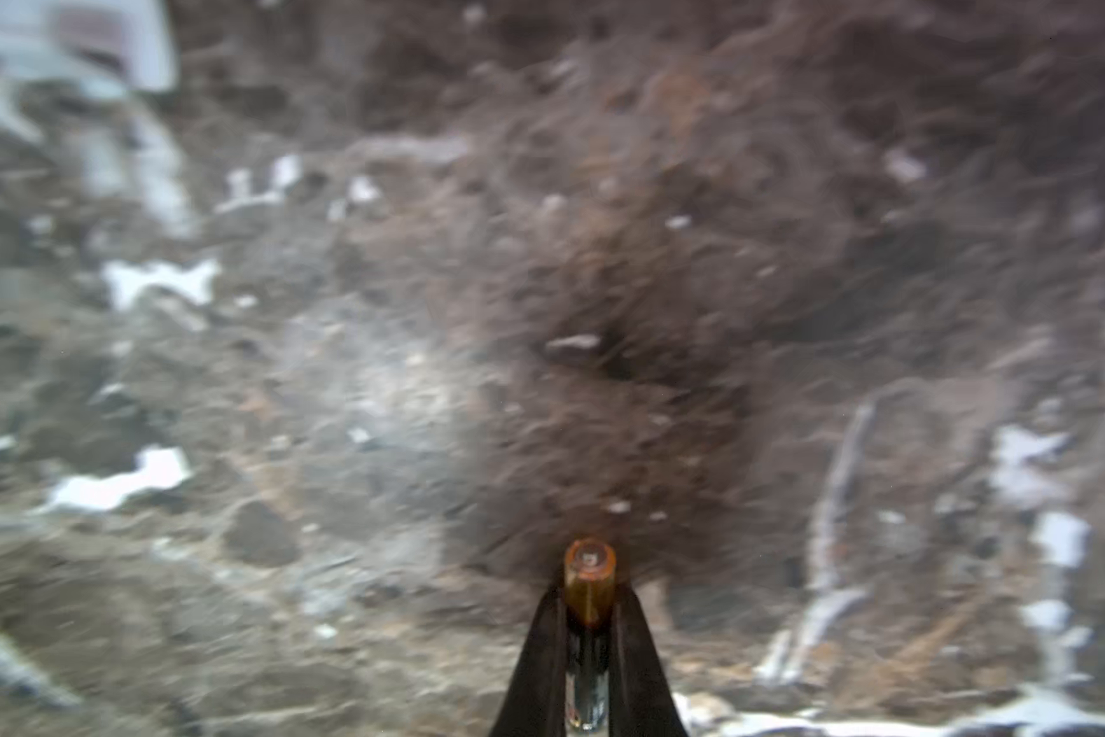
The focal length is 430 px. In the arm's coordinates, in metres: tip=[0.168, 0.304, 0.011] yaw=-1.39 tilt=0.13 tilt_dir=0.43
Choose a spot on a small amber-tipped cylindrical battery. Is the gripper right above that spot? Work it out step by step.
Small amber-tipped cylindrical battery: at (590, 569)
Going straight down, the gripper lands at: (579, 614)
Offset right in the picture ≈ 0.003 m
Offset up in the picture ≈ 0.015 m
Picture right, in the arm's axes = (cos(yaw), sin(yaw)) = (cos(-1.39), sin(-1.39)) = (0.180, -0.984)
Picture up, in the arm's axes = (-sin(yaw), cos(yaw)) = (0.984, 0.180)
Move = offset right × picture right + offset up × picture up = 0.003 × (0.180, -0.984) + 0.015 × (0.984, 0.180) = (0.015, 0.000) m
Target = tip + move = (0.168, 0.304) + (0.015, 0.000) = (0.183, 0.304) m
Distance to move = √(0.015² + 0.000²) = 0.015 m
Lined up (within 0.02 m)? 0.015 < 0.02, so yes
